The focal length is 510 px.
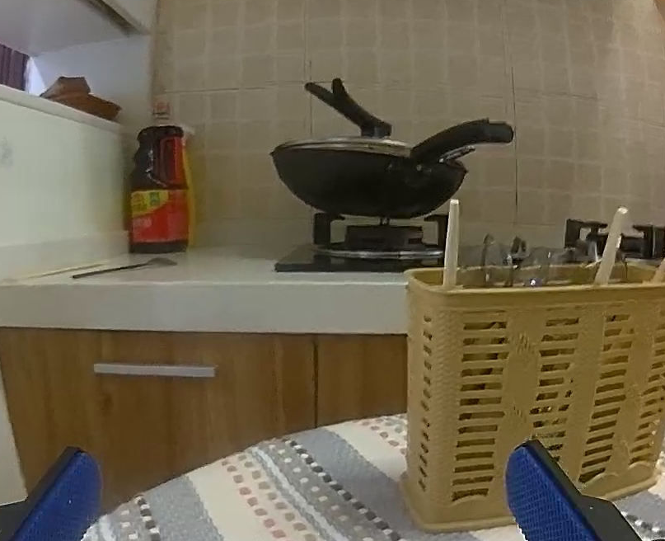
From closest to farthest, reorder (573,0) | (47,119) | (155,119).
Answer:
(47,119), (155,119), (573,0)

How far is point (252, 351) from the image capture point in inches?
20.12

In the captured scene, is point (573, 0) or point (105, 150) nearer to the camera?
point (105, 150)

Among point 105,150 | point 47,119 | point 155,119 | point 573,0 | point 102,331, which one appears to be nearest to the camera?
point 102,331

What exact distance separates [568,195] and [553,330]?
0.933 metres

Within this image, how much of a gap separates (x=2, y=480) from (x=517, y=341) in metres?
0.612

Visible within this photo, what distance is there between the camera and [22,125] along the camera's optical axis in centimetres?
57.6

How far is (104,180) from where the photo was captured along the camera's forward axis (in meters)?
0.838

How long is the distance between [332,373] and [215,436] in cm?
15.0

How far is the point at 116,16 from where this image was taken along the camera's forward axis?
2.895 ft

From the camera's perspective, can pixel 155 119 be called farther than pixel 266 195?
No

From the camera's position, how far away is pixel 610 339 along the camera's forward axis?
0.252m

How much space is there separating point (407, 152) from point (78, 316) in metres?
0.449

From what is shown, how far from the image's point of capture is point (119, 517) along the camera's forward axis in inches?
10.54

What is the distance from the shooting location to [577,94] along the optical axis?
1030 millimetres

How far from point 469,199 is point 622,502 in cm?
85.7

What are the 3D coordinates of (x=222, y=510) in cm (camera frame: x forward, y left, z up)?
(28.8, 6.9, -15.0)

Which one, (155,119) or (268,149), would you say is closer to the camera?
(155,119)

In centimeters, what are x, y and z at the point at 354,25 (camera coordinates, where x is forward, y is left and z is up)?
(102.9, -5.4, 54.0)

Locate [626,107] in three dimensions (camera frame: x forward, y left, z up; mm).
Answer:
(1027, -706, 400)

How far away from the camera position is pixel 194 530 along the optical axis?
264 millimetres

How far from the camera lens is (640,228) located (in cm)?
72.4

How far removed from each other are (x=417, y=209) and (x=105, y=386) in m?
0.493
